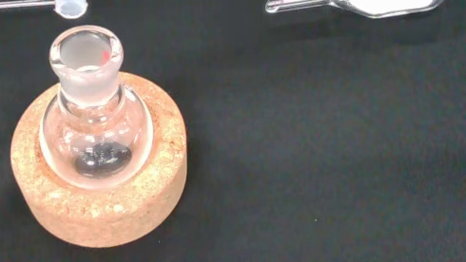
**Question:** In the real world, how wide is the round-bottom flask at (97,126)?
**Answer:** 4.3 centimetres.

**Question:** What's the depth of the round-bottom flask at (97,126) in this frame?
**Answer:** 23.5 centimetres.

